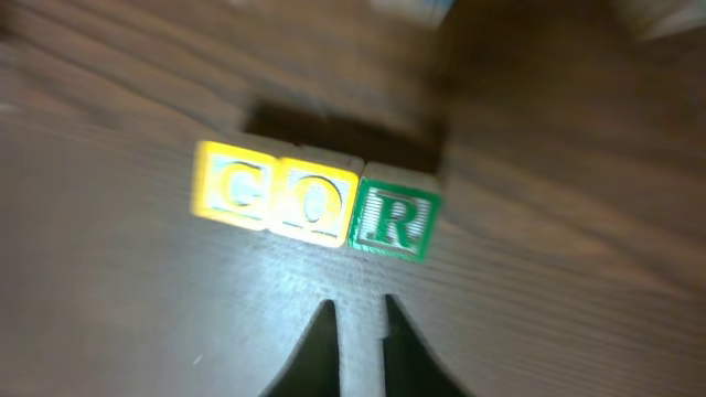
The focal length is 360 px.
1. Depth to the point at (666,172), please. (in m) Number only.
0.144
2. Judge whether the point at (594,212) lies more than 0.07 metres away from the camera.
Yes.
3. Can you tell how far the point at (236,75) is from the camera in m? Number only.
0.155
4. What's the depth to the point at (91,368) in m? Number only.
0.209
